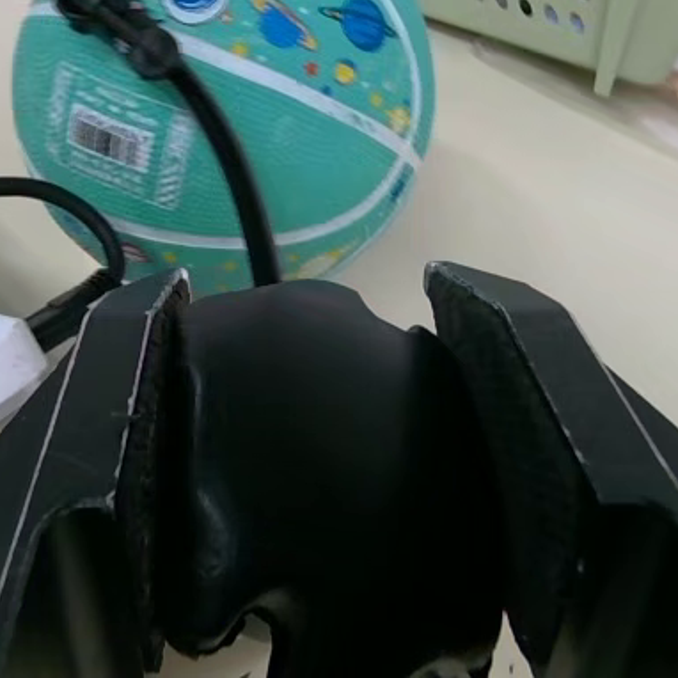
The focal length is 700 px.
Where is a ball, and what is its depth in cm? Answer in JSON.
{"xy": [284, 4], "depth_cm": 22.2}
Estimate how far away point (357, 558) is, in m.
0.066
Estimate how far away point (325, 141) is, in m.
0.227
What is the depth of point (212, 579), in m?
0.064
